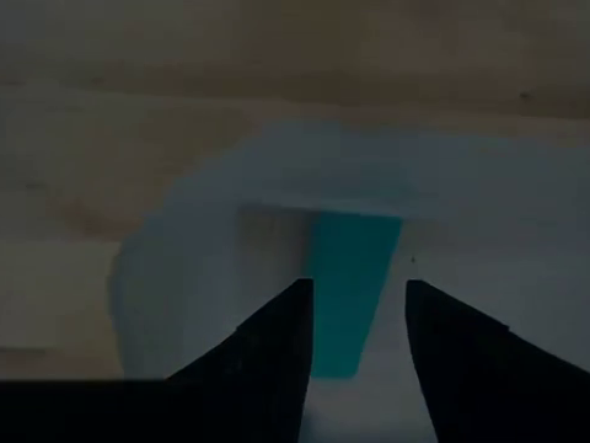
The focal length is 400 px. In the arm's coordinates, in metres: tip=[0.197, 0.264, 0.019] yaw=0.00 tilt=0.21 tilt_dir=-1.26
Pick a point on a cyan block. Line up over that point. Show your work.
Cyan block: at (348, 292)
Where the gripper would land: (352, 244)
Error right in the image ≈ 0.000 m
Error up in the image ≈ -0.019 m
Image right, in the arm's axes = (cos(yaw), sin(yaw)) = (cos(0.00), sin(0.00)) = (1.000, 0.000)
Image up, in the arm's axes = (-sin(yaw), cos(yaw)) = (0.000, 1.000)
Move = error right × image right + error up × image up = 0.000 × (1.000, 0.000) + (-0.019) × (0.000, 1.000) = (0.000, -0.019) m
Target = tip + move = (0.197, 0.264) + (0.000, -0.019) = (0.197, 0.245) m
Length of the move = √(0.000² + (-0.019)²) = 0.019 m
Lined up already (within 0.02 m)? 0.019 < 0.02, so yes
